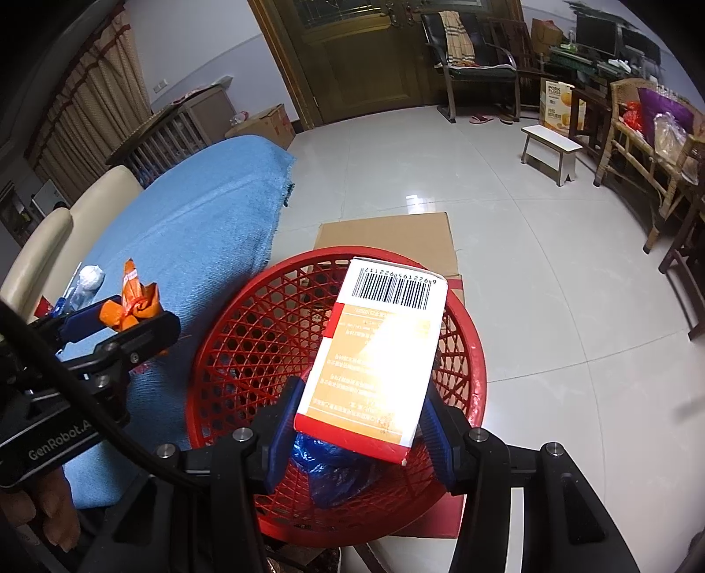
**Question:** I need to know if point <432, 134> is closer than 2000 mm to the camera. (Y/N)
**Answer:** Y

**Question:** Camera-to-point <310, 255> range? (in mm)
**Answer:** 231 mm

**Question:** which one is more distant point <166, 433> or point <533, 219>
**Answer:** point <533, 219>

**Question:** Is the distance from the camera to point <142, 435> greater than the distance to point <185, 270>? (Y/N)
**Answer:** N

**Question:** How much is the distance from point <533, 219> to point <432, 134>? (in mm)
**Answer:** 1009 mm

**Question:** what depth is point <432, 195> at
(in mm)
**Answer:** 1099 mm

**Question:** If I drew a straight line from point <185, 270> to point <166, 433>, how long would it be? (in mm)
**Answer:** 144 mm

